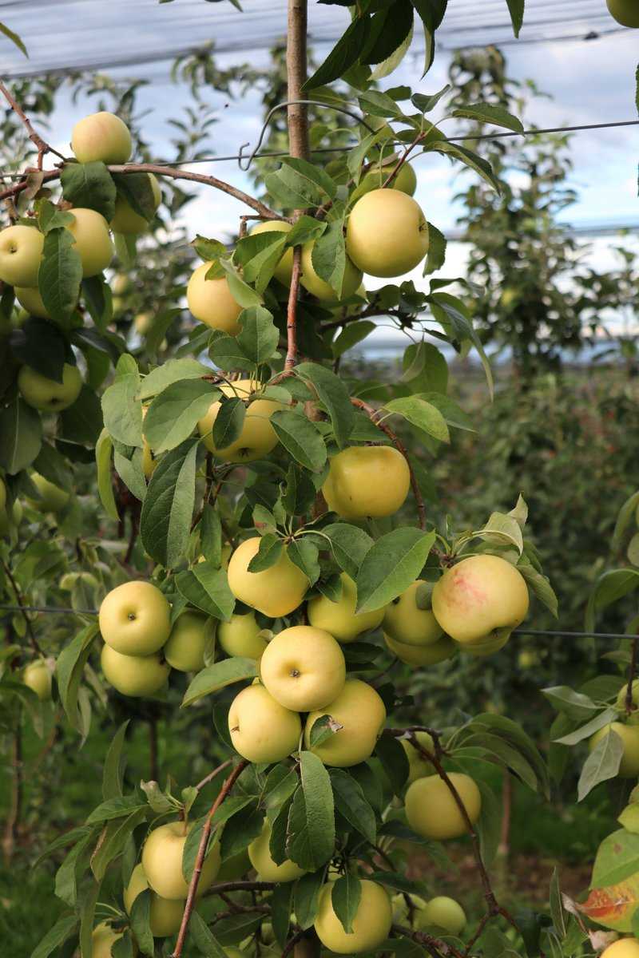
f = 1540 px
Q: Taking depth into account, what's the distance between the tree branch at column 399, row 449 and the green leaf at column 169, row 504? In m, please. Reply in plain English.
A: The actual distance between the tree branch at column 399, row 449 and the green leaf at column 169, row 504 is close to 0.22 metres.
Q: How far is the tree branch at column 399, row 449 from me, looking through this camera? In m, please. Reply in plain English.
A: The range from the camera to the tree branch at column 399, row 449 is 1.38 metres.
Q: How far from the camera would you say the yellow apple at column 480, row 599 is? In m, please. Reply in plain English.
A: Along the camera's viewing axis, the yellow apple at column 480, row 599 is 1.29 metres out.
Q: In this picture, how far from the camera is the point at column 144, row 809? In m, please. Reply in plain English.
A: The camera is separated from the point at column 144, row 809 by 1.41 metres.
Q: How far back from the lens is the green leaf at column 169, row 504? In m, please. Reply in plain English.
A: In camera coordinates, the green leaf at column 169, row 504 has a depth of 1.29 metres.
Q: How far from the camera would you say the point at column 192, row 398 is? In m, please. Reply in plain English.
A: The point at column 192, row 398 is at a depth of 1.27 metres.
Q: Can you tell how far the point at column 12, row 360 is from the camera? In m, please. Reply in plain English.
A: The photo places the point at column 12, row 360 at a depth of 1.70 metres.
